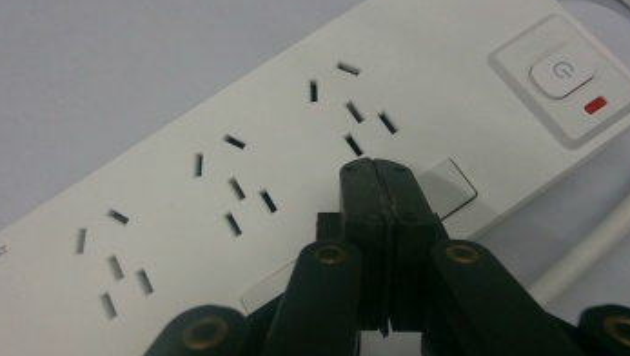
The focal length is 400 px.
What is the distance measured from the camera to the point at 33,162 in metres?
0.17

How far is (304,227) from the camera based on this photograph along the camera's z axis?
0.12 metres

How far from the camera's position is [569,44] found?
0.389ft

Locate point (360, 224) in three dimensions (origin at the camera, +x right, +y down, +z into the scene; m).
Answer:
(0.009, 0.009, 0.076)

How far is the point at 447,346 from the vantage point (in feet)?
0.21

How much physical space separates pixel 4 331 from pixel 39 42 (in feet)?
0.44

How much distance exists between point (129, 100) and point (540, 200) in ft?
0.55

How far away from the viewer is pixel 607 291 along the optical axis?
11.8 centimetres

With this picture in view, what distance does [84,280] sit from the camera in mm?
127

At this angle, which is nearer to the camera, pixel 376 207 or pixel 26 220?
pixel 376 207

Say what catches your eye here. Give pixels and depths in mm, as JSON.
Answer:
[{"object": "power button", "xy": [560, 73], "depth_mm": 116}]

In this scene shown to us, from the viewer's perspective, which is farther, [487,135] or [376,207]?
[487,135]

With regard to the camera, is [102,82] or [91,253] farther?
[102,82]

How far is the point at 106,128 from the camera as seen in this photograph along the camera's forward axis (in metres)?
0.17

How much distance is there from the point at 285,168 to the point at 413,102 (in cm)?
4.5

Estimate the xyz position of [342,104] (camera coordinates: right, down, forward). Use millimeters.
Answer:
(9, -24, 127)

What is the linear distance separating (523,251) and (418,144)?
0.05 meters

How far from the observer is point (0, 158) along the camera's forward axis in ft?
0.58
